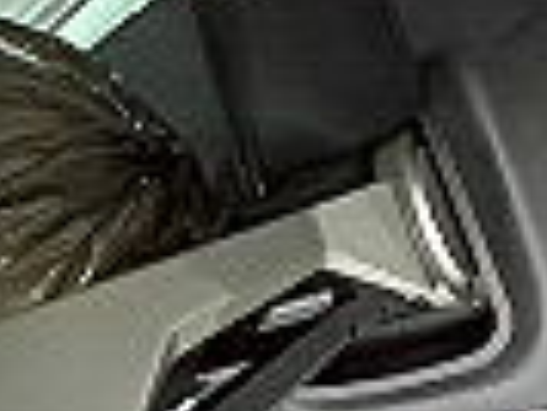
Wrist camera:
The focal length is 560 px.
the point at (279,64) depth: 49.1 centimeters
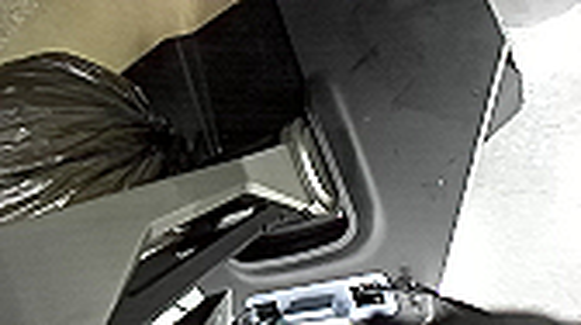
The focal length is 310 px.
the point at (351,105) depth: 40.3 centimeters
